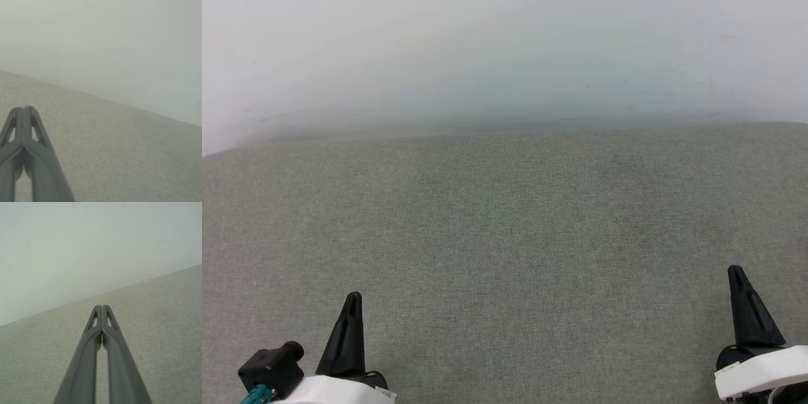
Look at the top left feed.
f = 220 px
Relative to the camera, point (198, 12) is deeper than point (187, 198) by 14 in.
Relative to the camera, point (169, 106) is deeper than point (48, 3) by 13 in.
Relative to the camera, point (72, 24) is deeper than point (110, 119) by 6 in.
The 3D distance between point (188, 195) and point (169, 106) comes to 22 in.
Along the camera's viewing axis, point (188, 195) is 15 in out.
